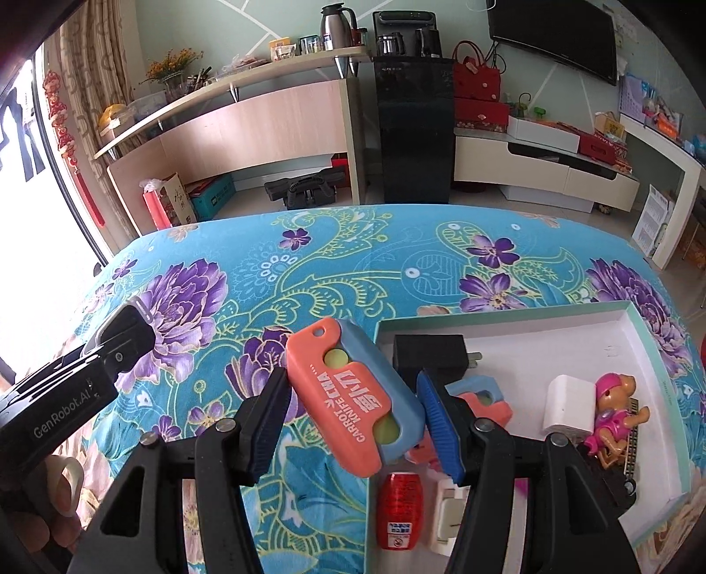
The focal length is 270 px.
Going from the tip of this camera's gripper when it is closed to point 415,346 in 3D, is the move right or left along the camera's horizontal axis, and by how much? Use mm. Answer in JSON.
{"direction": "right", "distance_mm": 42}

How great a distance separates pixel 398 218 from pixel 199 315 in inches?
10.99

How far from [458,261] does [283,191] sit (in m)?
1.097

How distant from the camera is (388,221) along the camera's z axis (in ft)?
1.119

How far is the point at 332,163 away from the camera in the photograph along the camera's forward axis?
130.4 centimetres

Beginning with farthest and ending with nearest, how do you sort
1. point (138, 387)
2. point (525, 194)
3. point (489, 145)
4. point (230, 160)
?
point (230, 160) > point (525, 194) > point (489, 145) > point (138, 387)

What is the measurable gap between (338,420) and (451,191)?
142.1 centimetres

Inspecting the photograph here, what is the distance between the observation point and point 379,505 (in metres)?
0.130

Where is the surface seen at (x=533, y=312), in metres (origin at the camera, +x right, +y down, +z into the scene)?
(0.159, 0.008, 0.198)

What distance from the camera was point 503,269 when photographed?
0.268 m

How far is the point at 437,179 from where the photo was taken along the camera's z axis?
1.109 m

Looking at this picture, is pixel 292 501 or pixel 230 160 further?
pixel 230 160

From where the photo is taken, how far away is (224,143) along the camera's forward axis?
3.920 ft

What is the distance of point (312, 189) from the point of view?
3.391ft

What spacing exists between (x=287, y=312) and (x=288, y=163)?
4.862ft

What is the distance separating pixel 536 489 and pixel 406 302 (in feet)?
0.702

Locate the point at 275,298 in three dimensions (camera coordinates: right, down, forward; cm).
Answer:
(-8.1, -0.6, 27.9)

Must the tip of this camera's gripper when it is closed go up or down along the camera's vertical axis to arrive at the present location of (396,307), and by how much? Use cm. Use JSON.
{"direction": "up", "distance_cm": 3.2}

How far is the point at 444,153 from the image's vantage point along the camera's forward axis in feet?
3.334

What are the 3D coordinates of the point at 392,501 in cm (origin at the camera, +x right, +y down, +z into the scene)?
(2.4, 11.8, 12.8)

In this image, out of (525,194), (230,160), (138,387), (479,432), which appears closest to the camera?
(479,432)

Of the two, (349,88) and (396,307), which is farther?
(349,88)

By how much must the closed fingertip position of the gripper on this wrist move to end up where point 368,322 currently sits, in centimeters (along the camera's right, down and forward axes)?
(1.4, -1.9, 11.9)

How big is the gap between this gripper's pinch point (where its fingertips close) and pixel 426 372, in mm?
37

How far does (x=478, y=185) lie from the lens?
1.221 metres

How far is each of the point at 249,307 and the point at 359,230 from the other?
0.165m

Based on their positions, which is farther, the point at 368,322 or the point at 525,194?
the point at 525,194
